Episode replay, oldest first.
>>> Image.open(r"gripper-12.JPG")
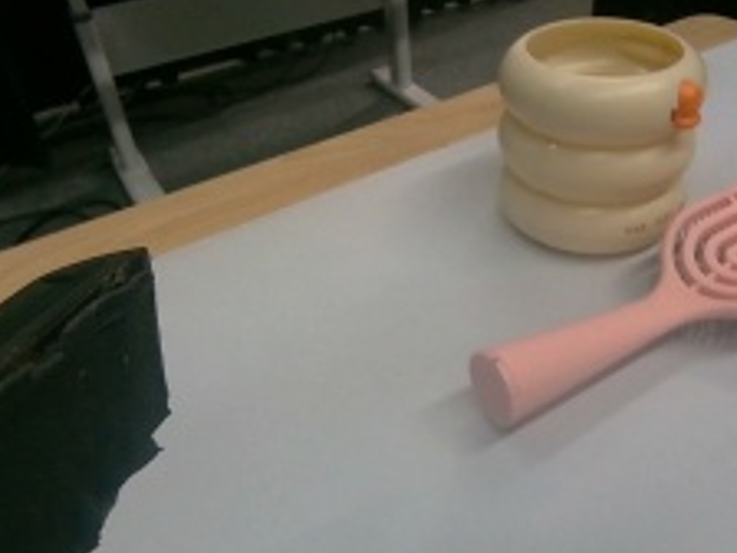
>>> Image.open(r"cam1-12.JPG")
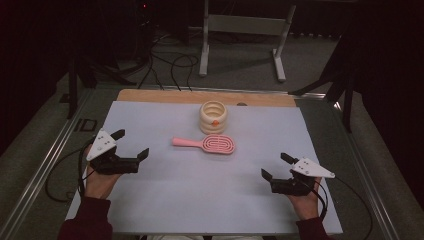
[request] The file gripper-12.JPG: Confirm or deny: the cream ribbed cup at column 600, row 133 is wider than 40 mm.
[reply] Yes
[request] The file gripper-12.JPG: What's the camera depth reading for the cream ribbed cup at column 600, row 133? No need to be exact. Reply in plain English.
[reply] Roughly 331 mm.
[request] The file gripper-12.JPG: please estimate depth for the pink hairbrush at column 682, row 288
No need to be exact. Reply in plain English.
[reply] That's 317 mm.
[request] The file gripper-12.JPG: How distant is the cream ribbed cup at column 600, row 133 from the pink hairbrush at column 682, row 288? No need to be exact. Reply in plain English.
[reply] 80 mm
